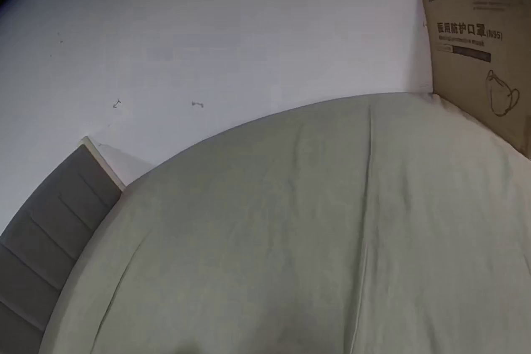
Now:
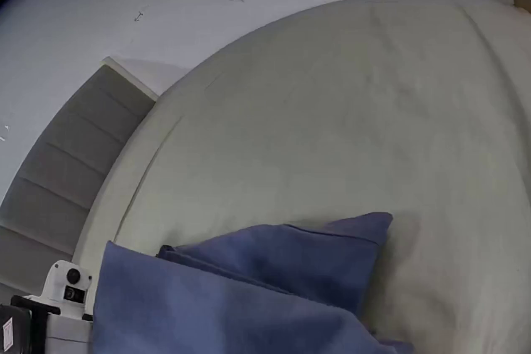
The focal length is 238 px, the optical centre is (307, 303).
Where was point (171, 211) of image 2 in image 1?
[144, 330]
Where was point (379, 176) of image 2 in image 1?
[263, 331]
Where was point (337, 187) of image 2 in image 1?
[241, 337]
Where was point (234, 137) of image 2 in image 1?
[185, 281]
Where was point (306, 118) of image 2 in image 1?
[229, 279]
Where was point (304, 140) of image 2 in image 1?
[227, 299]
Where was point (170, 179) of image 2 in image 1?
[141, 302]
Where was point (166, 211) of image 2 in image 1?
[140, 329]
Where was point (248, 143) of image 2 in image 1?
[194, 291]
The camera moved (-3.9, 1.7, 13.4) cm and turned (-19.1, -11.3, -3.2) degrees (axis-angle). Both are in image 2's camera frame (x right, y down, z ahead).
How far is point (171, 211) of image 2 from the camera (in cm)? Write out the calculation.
Same point in image 1: (144, 330)
Lens distortion: too large to triangulate
Depth ≈ 21.8 cm
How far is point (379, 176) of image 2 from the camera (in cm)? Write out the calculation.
Same point in image 1: (263, 331)
Lens distortion: too large to triangulate
Depth ≈ 12.4 cm
